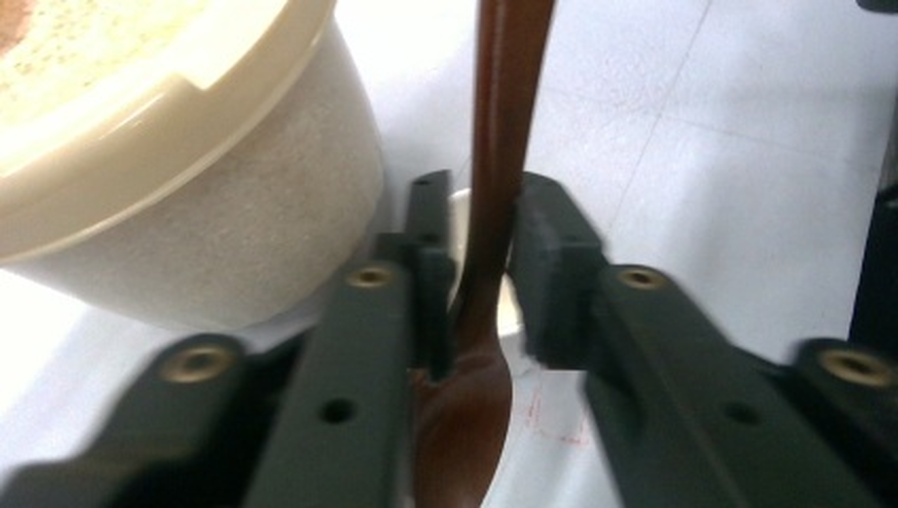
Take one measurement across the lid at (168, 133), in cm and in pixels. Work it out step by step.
True size ≈ 3.4 cm
Opposite edges: (125, 63), (194, 174)
Apparent size = √((194 - 125)² + (174 - 63)²) = 131 px
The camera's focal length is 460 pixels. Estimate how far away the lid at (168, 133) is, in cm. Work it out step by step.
Depth = focal length × true size / apparent size = 460 × 3.4 / 131 = 11.9 cm
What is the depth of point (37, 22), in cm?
18.5
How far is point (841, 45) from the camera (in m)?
0.271
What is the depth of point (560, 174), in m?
0.263
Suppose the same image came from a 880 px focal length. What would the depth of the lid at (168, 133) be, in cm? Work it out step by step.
Depth = focal length × true size / apparent size = 880 × 3.4 / 131 = 22.8 cm
